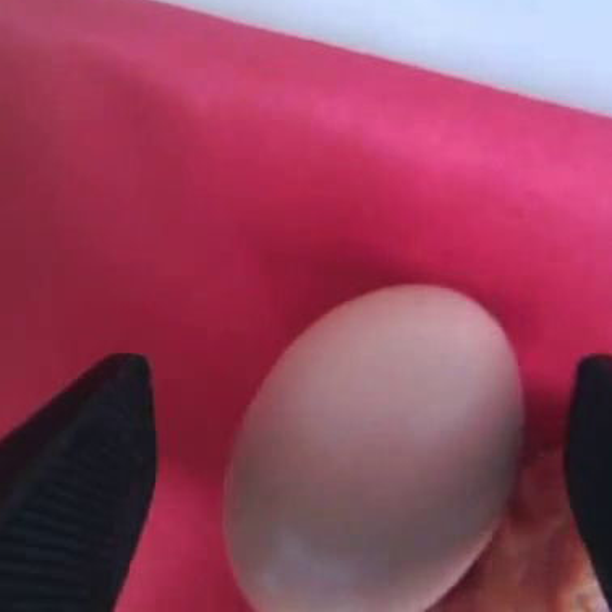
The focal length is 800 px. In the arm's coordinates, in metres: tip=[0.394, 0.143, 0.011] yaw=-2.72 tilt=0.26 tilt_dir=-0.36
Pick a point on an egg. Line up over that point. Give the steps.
Egg: pixel (376, 442)
Spot straight below the gripper: (369, 416)
Offset right in the image ≈ 0.004 m
Offset up in the image ≈ 0.004 m
Image right, in the arm's axes = (cos(yaw), sin(yaw)) = (cos(-2.72), sin(-2.72)) = (-0.912, -0.409)
Image up, in the arm's axes = (-sin(yaw), cos(yaw)) = (0.409, -0.912)
Move = offset right × image right + offset up × image up = 0.004 × (-0.912, -0.409) + 0.004 × (0.409, -0.912) = (-0.002, -0.005) m
New position = tip + move = (0.394, 0.143) + (-0.002, -0.005) = (0.392, 0.138) m
Length of the move = √((-0.002)² + (-0.005)²) = 0.005 m
Lined up already (within 0.02 m)? 0.005 < 0.02, so yes
